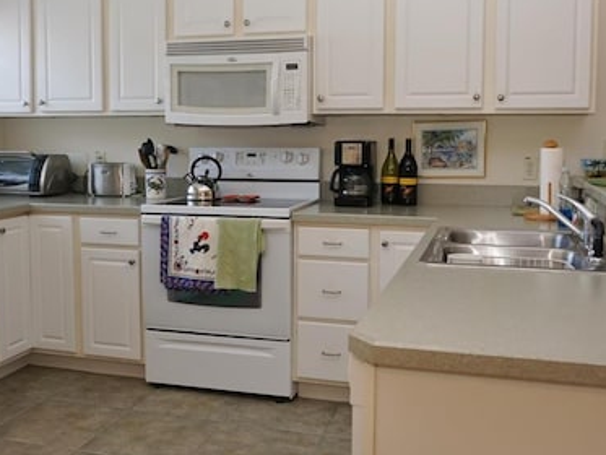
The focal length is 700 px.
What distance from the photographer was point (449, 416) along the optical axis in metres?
1.17

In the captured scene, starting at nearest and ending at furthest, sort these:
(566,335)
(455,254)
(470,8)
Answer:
1. (566,335)
2. (455,254)
3. (470,8)

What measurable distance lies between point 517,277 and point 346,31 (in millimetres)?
1852

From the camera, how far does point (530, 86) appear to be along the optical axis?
9.91 feet

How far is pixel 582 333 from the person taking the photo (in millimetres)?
1224

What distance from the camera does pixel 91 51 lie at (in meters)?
3.56

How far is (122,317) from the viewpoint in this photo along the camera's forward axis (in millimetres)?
3384

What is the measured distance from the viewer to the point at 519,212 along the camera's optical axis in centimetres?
306

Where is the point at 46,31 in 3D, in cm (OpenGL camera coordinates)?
(-136, 104, -361)

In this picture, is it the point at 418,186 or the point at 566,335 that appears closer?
the point at 566,335

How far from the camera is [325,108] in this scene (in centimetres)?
326

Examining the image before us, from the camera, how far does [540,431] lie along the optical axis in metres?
1.14

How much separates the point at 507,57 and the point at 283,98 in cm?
100

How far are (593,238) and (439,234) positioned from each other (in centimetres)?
62

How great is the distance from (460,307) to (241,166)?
242cm

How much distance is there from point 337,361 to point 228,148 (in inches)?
50.5

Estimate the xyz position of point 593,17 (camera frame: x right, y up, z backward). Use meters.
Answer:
(1.21, 0.88, -2.92)

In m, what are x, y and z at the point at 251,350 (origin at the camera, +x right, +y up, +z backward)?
(-0.24, -0.56, -3.19)

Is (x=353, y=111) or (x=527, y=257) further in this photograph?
(x=353, y=111)

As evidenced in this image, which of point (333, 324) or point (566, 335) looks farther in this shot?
point (333, 324)

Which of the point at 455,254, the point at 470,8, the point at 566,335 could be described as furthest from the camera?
the point at 470,8

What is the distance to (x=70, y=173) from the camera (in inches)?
154

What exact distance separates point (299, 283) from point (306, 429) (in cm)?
63
